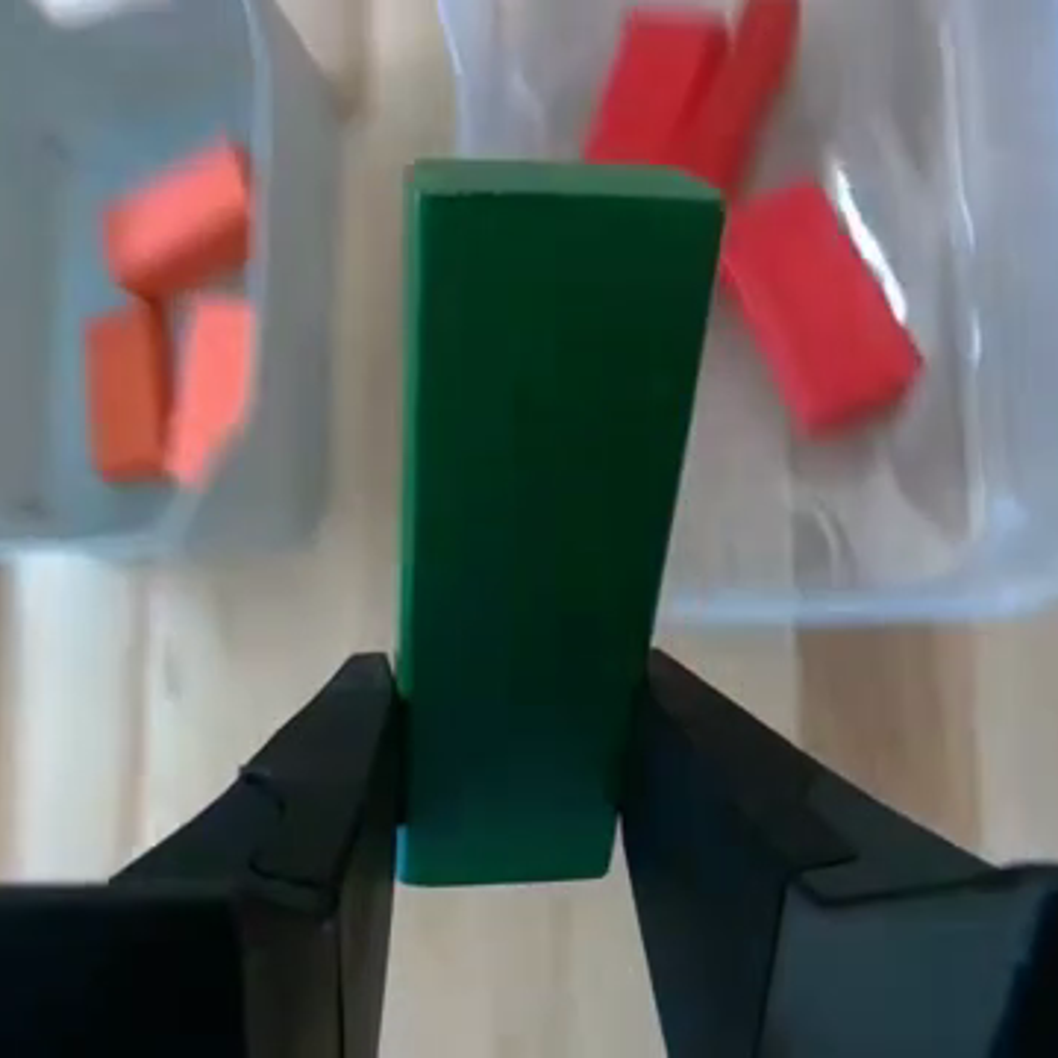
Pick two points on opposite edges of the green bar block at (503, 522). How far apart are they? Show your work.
Actual size ≈ 2.3 cm
Endpoints: (403, 521), (668, 526)
Apparent size = √((668 - 403)² + (526 - 521)²) = 265 px
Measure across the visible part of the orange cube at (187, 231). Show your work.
Actual size ≈ 3.8 cm
Endpoints: (159, 177), (212, 278)
Apparent size = √((212 - 159)² + (278 - 177)²) = 114 px
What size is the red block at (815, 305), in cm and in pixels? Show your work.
Actual size ≈ 6.4 cm
Endpoints: (761, 199), (872, 416)
Apparent size = √((872 - 761)² + (416 - 199)²) = 244 px
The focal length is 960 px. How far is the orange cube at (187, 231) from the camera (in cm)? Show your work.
Distance = focal length · actual size / apparent size = 960 · 3.8 / 114 = 32.0 cm
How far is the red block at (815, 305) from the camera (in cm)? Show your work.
Distance = focal length · actual size / apparent size = 960 · 6.4 / 244 = 25.2 cm
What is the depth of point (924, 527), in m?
0.257
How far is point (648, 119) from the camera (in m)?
0.276
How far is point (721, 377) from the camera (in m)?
0.283
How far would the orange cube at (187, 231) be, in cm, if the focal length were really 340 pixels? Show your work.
Distance = focal length · actual size / apparent size = 340 · 3.8 / 114 = 11.3 cm
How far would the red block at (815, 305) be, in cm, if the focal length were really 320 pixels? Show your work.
Distance = focal length · actual size / apparent size = 320 · 6.4 / 244 = 8.4 cm
